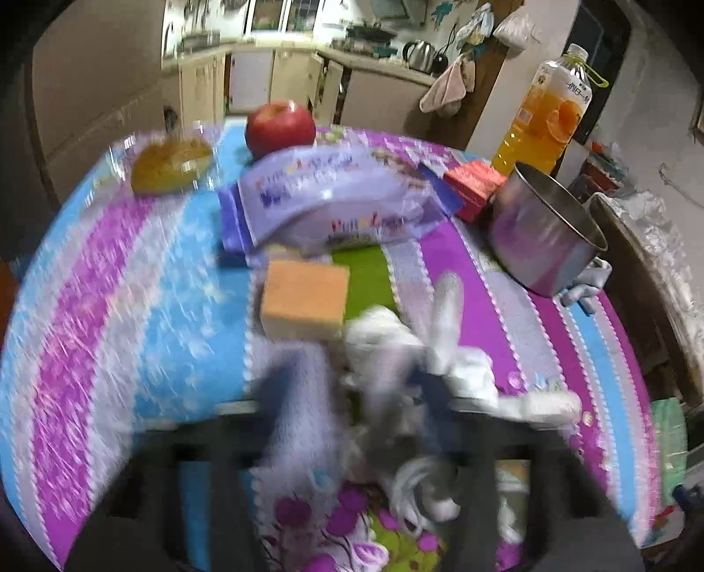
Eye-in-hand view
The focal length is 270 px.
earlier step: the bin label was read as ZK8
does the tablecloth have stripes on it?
yes, the tablecloth is striped.
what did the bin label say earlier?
it said ZK8
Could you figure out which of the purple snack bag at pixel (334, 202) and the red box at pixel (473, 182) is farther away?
The red box
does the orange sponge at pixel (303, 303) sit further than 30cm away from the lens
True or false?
False
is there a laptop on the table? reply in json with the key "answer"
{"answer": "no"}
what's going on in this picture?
a gripper is over a table with a colourful cloth, holding food, a metal pot, a bottle and other odds and ends, with a kitchen behind it.
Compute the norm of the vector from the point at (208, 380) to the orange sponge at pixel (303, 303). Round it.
7cm
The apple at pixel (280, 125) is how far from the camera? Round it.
23cm
